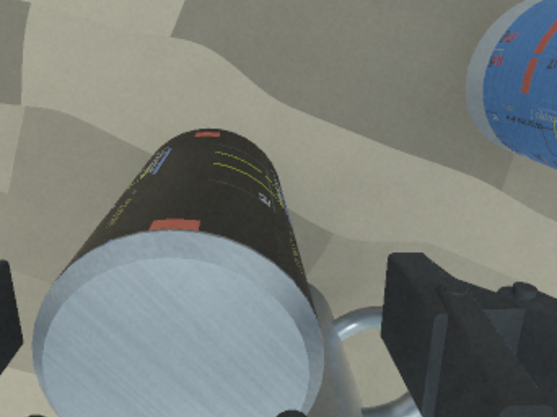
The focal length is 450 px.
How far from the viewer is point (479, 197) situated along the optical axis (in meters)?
0.222

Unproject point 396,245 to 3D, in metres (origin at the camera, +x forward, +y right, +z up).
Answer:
(0.228, 0.057, -0.018)

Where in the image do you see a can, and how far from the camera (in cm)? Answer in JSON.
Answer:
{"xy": [184, 300], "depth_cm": 9.1}

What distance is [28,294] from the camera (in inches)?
8.73

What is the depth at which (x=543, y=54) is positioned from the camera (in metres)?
0.155

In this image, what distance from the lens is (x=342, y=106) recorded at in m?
0.201

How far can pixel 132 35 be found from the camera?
18.3 cm

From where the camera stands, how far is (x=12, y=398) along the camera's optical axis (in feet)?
0.800

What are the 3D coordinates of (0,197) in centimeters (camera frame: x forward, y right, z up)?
(20.3, -13.3, 0.5)

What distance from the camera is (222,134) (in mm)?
186

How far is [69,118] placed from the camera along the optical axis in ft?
0.631
